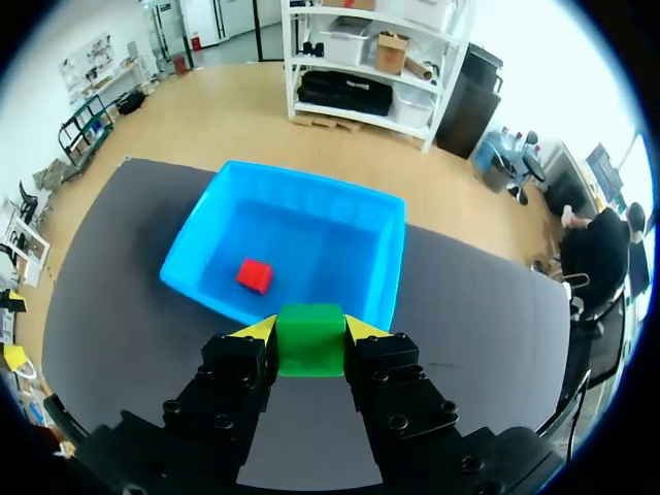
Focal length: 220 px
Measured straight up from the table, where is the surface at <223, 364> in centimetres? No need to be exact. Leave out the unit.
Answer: 18
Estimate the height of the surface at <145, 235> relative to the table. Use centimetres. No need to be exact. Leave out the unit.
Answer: 0
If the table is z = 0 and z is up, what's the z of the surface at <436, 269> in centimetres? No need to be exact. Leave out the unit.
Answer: 0
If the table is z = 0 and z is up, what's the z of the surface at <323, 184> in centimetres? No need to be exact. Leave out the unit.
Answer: 7
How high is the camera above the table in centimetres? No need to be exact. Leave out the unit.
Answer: 25
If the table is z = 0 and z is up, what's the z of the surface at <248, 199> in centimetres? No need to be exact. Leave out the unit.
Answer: 2
